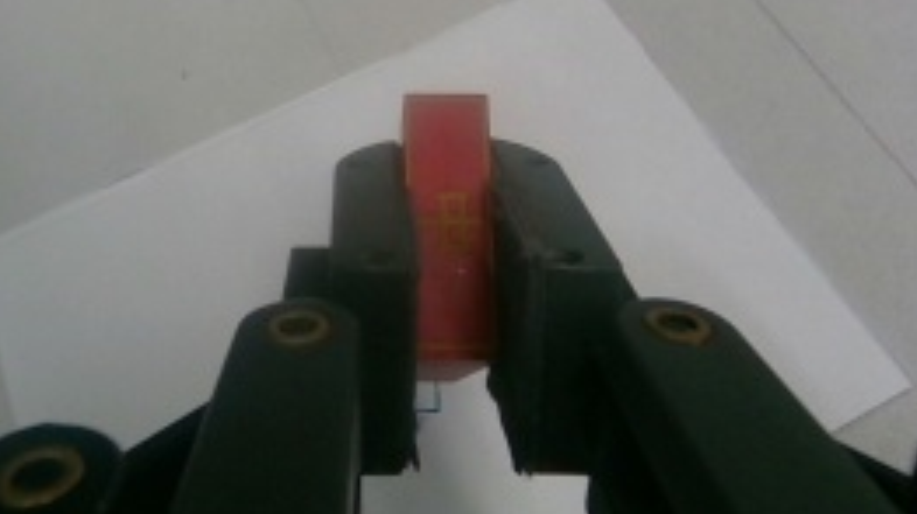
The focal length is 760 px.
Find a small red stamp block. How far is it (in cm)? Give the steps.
Pixel: (446, 222)
Edge pixels: (448, 96), (448, 372)
Size in the image = 372 − 96 = 276 px
Real size ≈ 3.7 cm
Depth = focal length × real size ÷ size in the image = 760 × 3.7 ÷ 276 = 10.2 cm
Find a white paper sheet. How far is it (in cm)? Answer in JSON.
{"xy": [159, 270], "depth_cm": 15.6}
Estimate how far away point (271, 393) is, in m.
0.062
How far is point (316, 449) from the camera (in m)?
0.056
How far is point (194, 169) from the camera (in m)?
0.165
